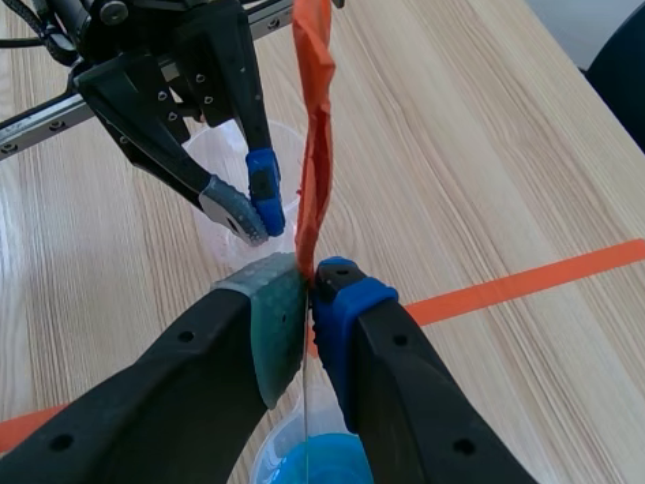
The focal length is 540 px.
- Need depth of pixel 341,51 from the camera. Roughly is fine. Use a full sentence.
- The range from the camera to pixel 341,51 is 0.57 meters.
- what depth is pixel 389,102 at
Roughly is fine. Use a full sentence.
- Looking through the camera, pixel 389,102 is about 0.53 meters away.
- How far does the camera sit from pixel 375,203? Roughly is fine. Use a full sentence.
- From the lens, pixel 375,203 is about 0.47 meters away.
